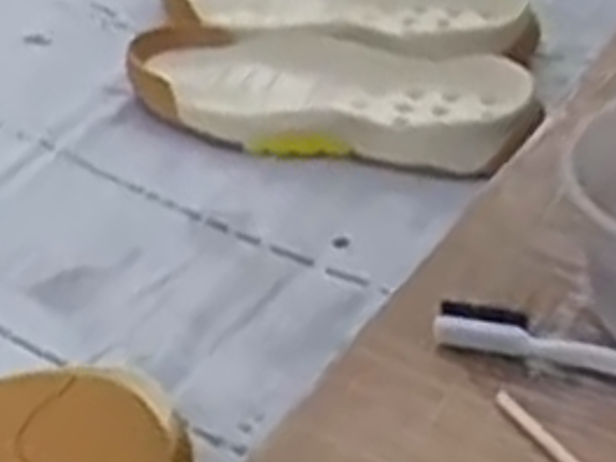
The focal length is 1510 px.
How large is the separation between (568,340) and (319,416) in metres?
0.12

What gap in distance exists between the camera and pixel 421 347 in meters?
0.64

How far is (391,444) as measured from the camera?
59.3 cm

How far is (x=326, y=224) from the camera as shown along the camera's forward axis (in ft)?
2.55

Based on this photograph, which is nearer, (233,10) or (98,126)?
(98,126)

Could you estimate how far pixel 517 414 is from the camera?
603 mm

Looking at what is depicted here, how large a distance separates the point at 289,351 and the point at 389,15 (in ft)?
1.05

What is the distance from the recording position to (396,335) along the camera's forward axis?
0.64 meters

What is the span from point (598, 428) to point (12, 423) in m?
0.23

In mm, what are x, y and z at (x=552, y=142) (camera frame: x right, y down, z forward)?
(124, -45, 763)

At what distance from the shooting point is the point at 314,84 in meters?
0.86

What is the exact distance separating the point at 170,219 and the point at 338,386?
197mm

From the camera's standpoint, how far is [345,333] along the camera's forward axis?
2.346 ft

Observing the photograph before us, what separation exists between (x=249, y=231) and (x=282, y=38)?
0.514ft

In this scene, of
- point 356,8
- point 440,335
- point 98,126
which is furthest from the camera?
point 356,8

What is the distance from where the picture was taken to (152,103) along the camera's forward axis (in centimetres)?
85.7

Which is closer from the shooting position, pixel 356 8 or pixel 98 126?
pixel 98 126

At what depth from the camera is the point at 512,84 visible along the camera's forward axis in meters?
0.83

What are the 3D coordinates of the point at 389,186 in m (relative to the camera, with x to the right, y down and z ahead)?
(0.043, -0.023, 0.799)

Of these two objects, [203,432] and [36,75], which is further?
[36,75]

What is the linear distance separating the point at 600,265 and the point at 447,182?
0.634 ft

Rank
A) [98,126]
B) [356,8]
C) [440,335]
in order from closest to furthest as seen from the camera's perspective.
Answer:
[440,335] → [98,126] → [356,8]

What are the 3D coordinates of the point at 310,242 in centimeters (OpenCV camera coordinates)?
(0.1, 0.6, 76.9)
